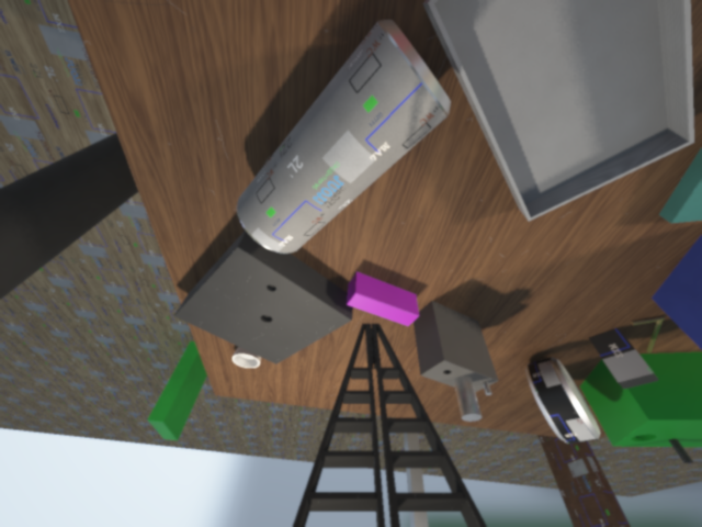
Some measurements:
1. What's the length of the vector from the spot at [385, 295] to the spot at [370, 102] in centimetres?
16.9 centimeters
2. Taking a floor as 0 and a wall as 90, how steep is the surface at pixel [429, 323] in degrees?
90°
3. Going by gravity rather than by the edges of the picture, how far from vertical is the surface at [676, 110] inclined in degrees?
0°
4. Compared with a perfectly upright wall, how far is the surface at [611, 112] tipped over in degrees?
90°
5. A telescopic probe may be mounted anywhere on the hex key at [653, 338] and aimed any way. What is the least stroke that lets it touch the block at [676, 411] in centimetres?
0.8 centimeters
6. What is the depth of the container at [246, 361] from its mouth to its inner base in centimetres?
1.1 centimeters
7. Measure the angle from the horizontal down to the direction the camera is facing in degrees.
48°
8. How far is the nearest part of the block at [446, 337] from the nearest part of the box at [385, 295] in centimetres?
1.8 centimeters
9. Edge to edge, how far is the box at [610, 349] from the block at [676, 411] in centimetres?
3.4 centimeters
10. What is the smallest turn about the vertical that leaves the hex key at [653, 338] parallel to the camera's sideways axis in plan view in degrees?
64°
